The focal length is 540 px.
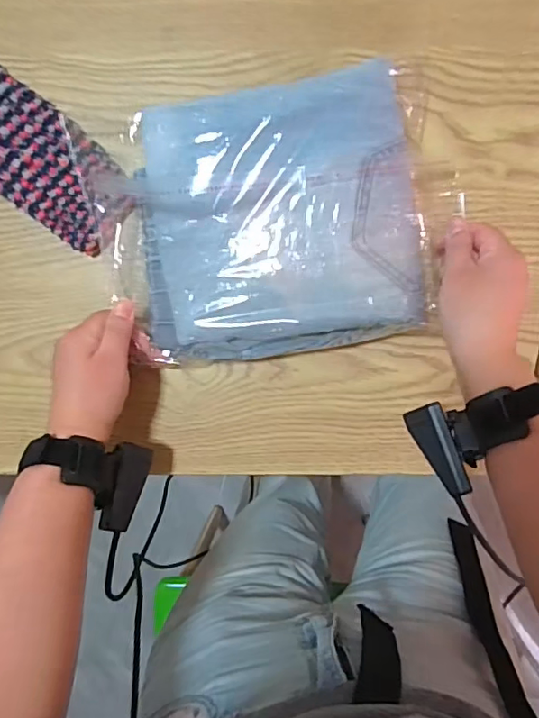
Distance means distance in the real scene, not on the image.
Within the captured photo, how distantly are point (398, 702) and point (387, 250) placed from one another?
1.035 ft

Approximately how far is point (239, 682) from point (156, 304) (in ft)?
0.97

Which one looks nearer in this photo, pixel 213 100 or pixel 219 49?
pixel 213 100

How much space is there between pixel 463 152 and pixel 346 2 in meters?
0.15

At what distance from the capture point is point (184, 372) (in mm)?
481

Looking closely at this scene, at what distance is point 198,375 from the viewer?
0.48m

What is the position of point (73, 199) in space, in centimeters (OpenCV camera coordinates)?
(-16.0, -13.0, 45.0)

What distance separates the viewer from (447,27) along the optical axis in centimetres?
43.7

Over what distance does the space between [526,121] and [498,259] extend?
0.463 ft

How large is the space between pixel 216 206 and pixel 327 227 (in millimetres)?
86

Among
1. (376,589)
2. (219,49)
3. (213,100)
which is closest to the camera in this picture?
(213,100)

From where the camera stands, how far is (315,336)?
433mm

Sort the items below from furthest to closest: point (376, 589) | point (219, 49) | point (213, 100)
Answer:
point (376, 589) → point (219, 49) → point (213, 100)

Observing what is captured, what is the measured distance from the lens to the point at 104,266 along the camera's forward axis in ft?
1.53

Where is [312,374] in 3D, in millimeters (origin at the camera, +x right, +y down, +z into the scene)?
(38, 14, 473)

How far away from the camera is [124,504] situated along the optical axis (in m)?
0.42

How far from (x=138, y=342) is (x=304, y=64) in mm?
265

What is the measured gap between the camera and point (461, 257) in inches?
15.89

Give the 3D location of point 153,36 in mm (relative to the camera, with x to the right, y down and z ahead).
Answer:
(-93, -260, 447)

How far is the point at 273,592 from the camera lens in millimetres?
538

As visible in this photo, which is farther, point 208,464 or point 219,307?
point 208,464

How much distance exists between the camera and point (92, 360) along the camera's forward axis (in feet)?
1.33
